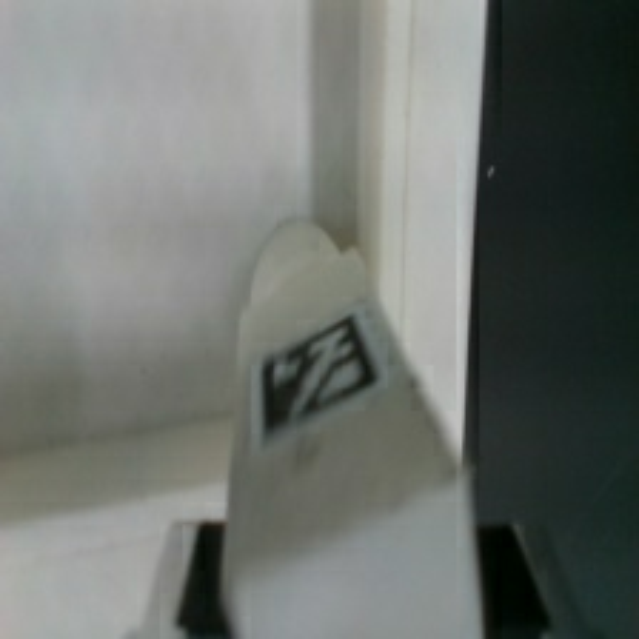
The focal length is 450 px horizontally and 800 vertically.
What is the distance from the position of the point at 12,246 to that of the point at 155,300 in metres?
0.04

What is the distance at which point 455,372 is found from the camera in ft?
0.44

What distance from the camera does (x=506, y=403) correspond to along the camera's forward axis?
0.570ft

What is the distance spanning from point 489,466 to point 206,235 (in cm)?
11.7

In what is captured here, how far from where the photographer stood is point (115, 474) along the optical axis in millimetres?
131

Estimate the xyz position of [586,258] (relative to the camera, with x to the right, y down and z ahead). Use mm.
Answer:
(99, -12, 171)

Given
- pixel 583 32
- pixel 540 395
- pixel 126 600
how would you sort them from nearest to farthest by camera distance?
pixel 126 600
pixel 583 32
pixel 540 395

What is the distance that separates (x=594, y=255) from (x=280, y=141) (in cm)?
12.1

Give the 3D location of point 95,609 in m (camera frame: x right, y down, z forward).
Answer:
(-0.062, 0.045, 0.122)

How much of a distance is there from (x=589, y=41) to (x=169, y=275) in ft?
0.49

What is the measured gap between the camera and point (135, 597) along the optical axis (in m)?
0.12

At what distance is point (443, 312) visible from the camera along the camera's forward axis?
0.13 meters

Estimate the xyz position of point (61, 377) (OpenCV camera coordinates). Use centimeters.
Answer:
(-8.0, 1.1, 13.8)

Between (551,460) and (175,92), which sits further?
(551,460)

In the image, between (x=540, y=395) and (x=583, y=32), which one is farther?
(x=540, y=395)

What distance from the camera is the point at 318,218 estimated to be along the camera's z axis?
14.6 centimetres

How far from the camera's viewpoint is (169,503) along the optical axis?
0.12m

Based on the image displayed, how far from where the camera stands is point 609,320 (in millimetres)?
178

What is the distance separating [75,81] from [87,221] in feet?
0.07

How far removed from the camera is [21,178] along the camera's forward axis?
12.8cm

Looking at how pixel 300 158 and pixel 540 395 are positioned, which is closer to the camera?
pixel 300 158

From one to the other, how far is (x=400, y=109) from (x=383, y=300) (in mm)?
29

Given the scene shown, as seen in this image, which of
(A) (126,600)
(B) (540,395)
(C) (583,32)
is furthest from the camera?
(B) (540,395)
